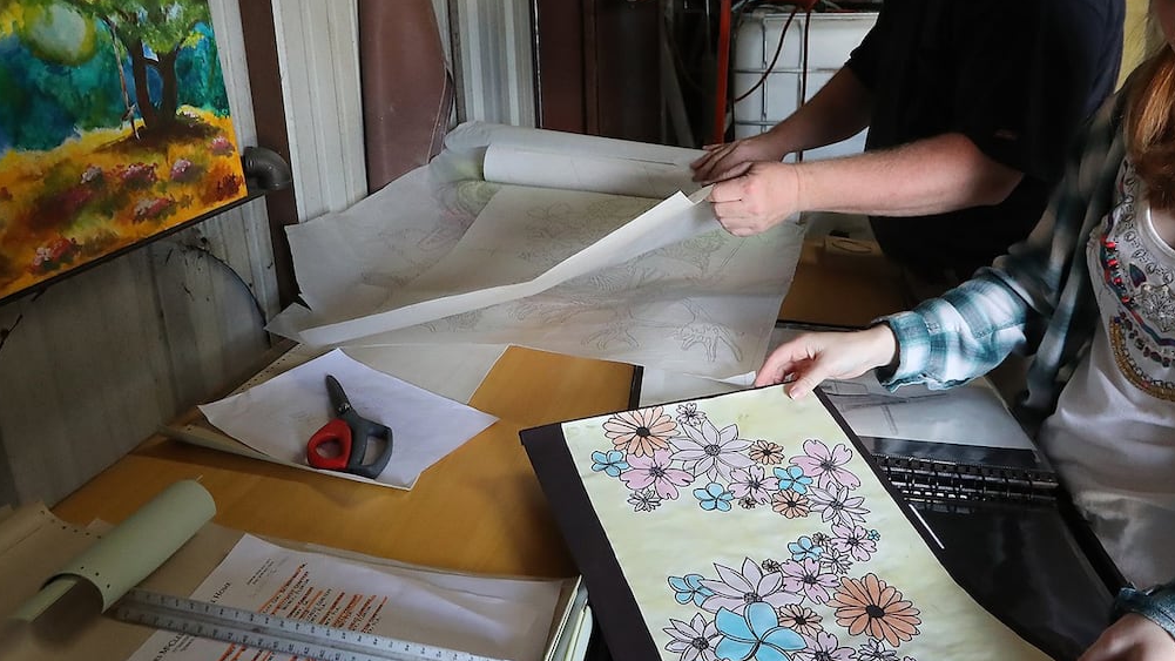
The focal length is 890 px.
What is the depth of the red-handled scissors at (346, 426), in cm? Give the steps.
Opposite edges: (336, 377), (311, 467)
True span across the line of sight ~ 8.9 cm
Span in the image = sqrt((336 - 311)**2 + (467 - 377)**2) = 93 px
Distance = focal length * true span / span in the image = 890 * 8.9 / 93 = 85.2 cm
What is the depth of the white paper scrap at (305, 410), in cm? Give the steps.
Opposite edges: (200, 408), (494, 419)
True span across the line of sight ~ 30.7 cm
Span in the image = sqrt((494 - 200)**2 + (419 - 408)**2) = 294 px
Distance = focal length * true span / span in the image = 890 * 30.7 / 294 = 92.9 cm
